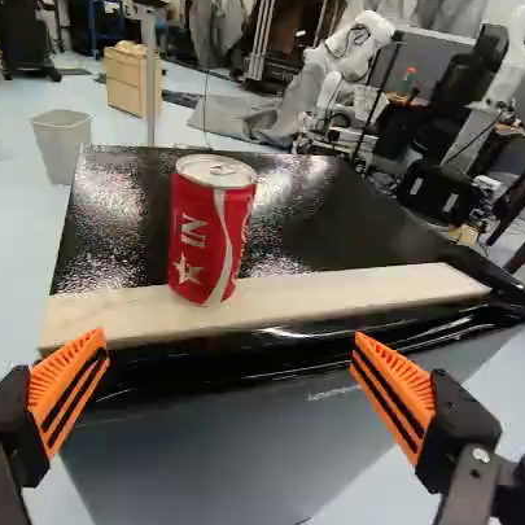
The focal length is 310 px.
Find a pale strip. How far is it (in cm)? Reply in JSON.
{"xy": [138, 315], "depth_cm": 24.4}
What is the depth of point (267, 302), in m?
0.271
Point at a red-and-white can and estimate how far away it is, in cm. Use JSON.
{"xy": [213, 186], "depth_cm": 18.9}
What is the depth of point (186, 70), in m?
6.077
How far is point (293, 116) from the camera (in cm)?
304.7
